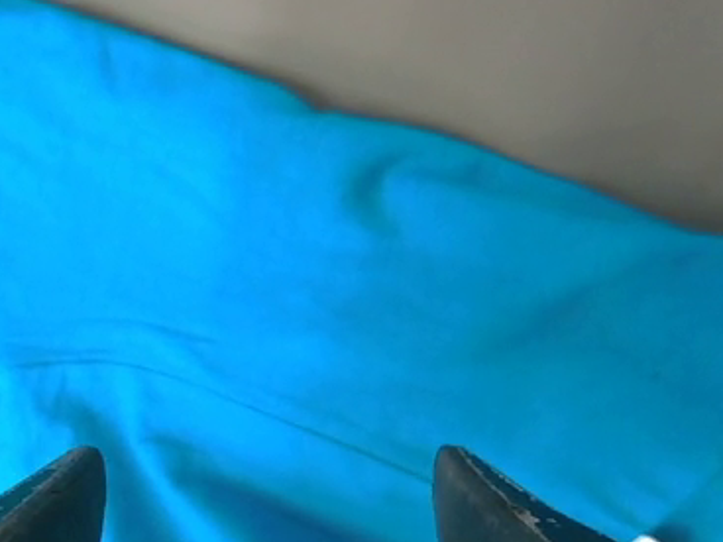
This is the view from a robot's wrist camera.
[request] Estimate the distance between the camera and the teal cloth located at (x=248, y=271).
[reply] 22.2 cm
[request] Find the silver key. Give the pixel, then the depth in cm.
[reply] Silver key not found
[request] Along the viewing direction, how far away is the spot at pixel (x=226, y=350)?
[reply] 22.9 cm
